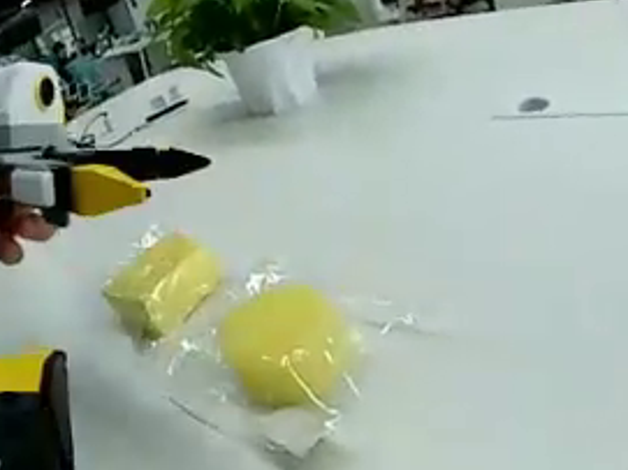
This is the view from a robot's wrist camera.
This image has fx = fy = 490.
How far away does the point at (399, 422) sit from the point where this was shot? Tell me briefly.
Approximately 25.2cm.

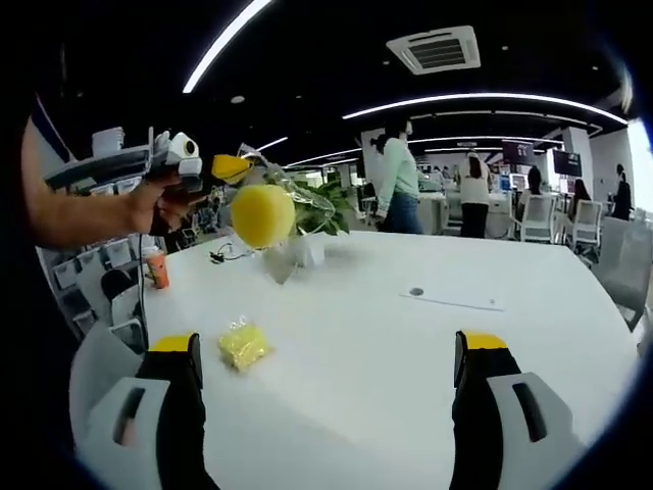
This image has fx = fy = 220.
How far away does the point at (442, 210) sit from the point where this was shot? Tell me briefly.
Approximately 298.8cm.

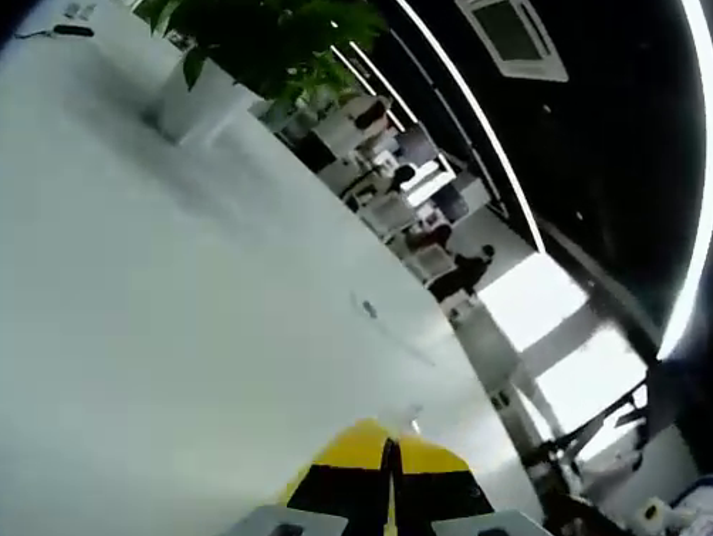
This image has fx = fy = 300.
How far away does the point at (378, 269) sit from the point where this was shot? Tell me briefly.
Approximately 82.5cm.

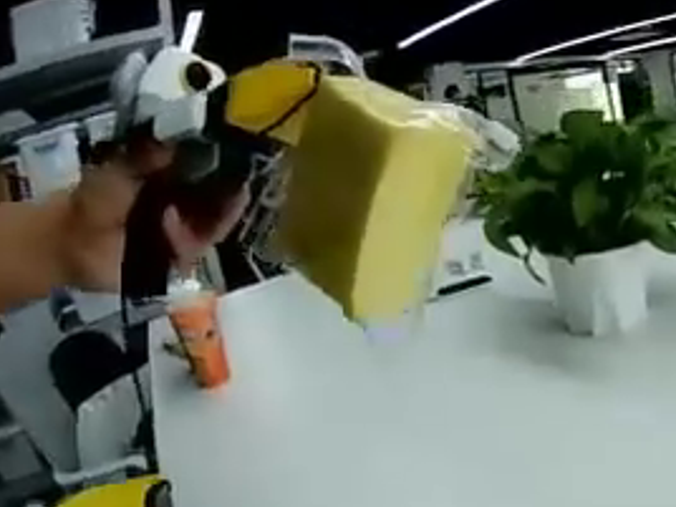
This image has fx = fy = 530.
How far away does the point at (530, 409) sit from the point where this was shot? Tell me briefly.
Approximately 57.2cm.

